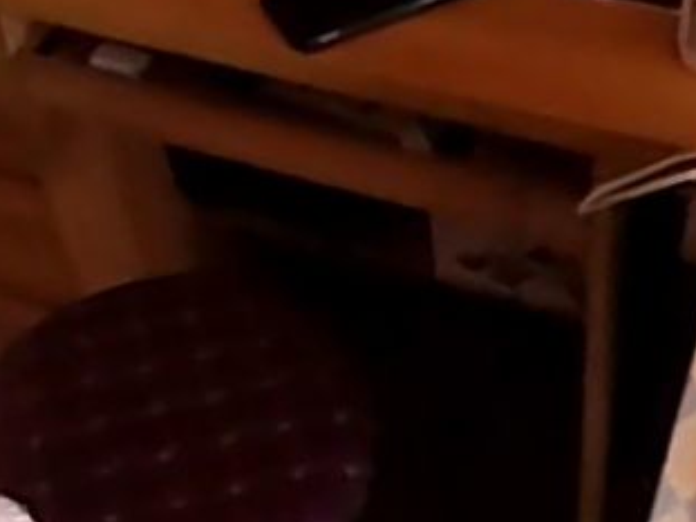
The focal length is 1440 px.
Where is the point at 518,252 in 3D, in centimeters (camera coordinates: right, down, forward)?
(16.7, -0.9, 141.4)

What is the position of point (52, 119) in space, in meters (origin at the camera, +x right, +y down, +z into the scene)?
(-0.270, -0.130, 1.351)

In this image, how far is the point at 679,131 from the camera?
0.97 metres

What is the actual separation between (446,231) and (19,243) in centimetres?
46.8

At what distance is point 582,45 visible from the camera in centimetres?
103.4

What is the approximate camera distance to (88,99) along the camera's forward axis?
130.8 cm

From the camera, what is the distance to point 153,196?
1.54 metres

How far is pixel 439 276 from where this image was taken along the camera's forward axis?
149.2 centimetres

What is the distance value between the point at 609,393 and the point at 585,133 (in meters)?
0.31

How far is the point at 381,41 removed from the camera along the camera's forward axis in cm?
105.5

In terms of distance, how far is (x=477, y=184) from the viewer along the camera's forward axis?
3.814ft

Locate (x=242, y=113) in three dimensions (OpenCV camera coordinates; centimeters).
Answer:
(-8.7, -12.3, 121.2)

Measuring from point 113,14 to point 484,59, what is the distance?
1.030 feet

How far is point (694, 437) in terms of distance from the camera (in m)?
0.63

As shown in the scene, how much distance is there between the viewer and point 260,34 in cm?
110.4

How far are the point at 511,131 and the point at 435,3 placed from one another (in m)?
0.13
